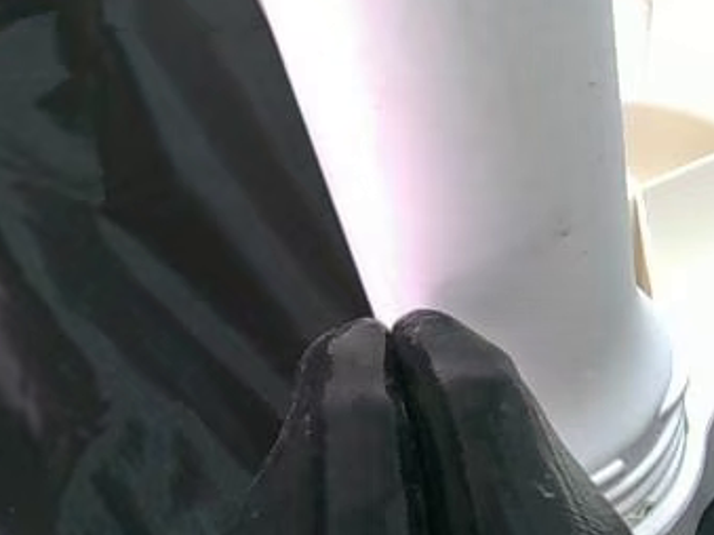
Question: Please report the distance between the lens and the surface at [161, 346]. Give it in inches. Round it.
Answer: 10

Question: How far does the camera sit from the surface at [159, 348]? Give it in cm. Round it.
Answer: 26

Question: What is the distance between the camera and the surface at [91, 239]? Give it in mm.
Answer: 311

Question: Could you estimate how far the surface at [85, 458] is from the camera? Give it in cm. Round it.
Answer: 24

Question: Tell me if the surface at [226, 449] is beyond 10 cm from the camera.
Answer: yes

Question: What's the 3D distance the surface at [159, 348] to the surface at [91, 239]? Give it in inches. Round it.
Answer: 3

